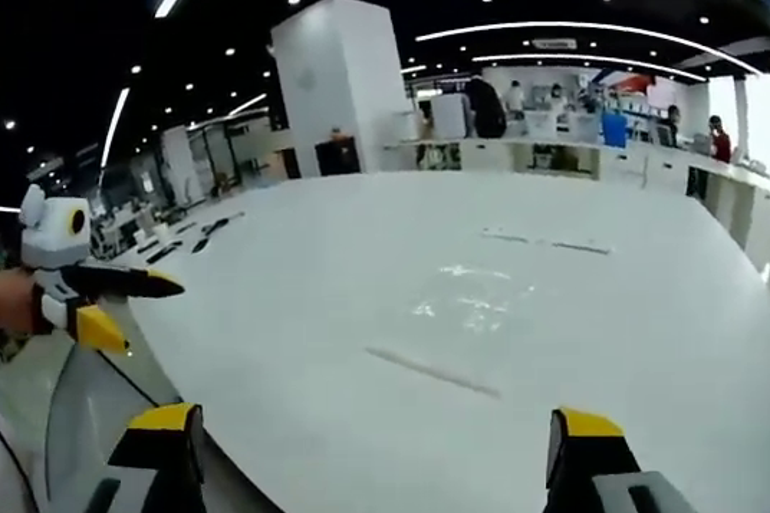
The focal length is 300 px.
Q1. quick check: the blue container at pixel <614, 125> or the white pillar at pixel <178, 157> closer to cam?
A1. the blue container

